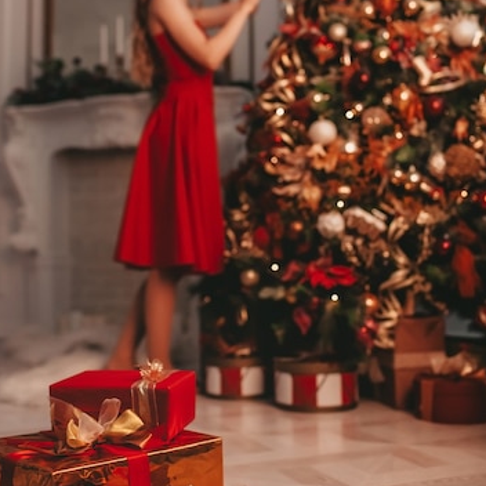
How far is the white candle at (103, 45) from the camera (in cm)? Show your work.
Opposite edges: (104, 23), (104, 66)
Physical span ~ 25.1 cm
Span in the image = 66 - 23 = 43 px
Focal length ~ 860 px
Distance from the camera = focal length * physical span / span in the image = 860 * 25.1 / 43 = 502.0 cm
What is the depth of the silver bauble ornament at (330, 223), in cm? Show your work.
Opposite edges: (316, 225), (345, 225)
Physical span ~ 9.8 cm
Span in the image = 345 - 316 = 29 px
Distance from the camera = focal length * physical span / span in the image = 860 * 9.8 / 29 = 290.6 cm
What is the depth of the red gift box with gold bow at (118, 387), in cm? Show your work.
Opposite edges: (49, 397), (195, 403)
Physical span ~ 26.8 cm
Span in the image = sqrt((195 - 49)**2 + (403 - 397)**2) = 146 px
Distance from the camera = focal length * physical span / span in the image = 860 * 26.8 / 146 = 157.9 cm
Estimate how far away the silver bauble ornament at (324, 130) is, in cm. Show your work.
Opposite edges: (308, 132), (337, 132)
Physical span ~ 10.3 cm
Span in the image = 337 - 308 = 29 px
Distance from the camera = focal length * physical span / span in the image = 860 * 10.3 / 29 = 305.4 cm
